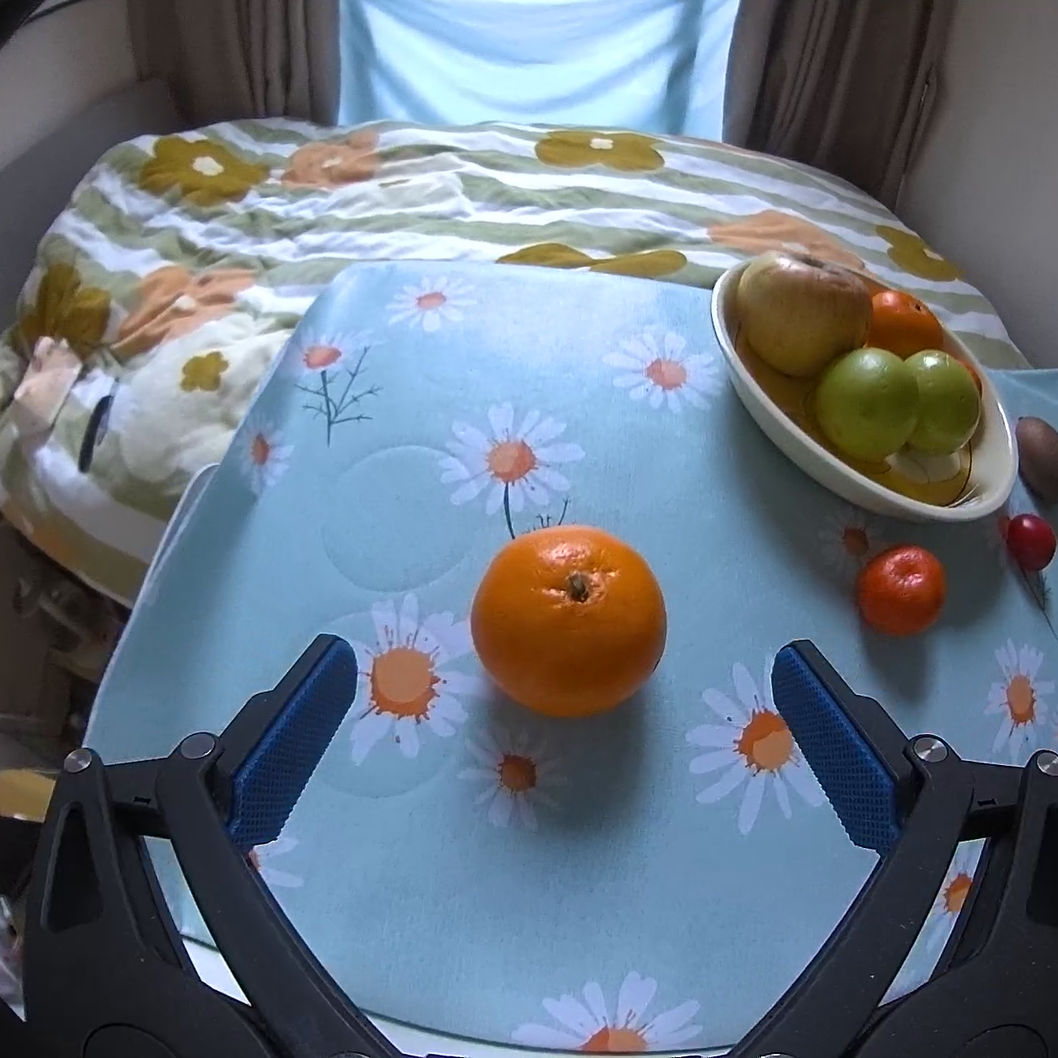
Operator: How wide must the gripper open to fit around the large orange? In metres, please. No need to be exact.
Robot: The large orange has a width of 0.06 m.
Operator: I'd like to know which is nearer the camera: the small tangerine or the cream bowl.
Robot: Between the small tangerine and the cream bowl, the lens is nearest to the small tangerine.
